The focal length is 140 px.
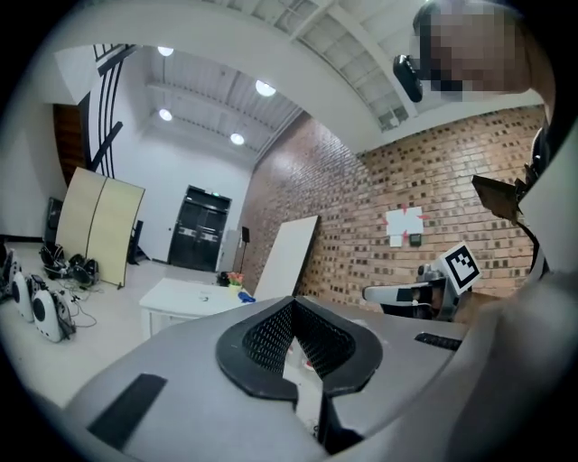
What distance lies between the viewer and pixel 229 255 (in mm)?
4792

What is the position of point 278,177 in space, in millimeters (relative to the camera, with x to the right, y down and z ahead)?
(-333, -1342, 3398)

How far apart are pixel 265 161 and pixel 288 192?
3.196m

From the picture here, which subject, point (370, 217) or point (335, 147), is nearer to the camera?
point (370, 217)

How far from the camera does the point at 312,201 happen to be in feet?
6.587

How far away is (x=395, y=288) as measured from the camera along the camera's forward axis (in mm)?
179

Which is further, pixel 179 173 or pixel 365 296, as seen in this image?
pixel 179 173

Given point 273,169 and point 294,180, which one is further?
point 273,169

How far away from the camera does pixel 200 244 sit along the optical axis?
502.2cm

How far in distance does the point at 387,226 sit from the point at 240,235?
492.9cm

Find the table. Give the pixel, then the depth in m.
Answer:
(181, 293), 0.787 m

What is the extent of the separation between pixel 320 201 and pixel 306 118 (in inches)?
111.95

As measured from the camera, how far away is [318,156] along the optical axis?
85.40 inches

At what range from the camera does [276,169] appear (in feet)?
12.056

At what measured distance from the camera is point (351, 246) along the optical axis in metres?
1.298

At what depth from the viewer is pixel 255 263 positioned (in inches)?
124.68

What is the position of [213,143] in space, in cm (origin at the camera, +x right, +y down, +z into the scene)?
(-363.5, -402.5, 524.5)

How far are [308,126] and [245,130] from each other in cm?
382.0
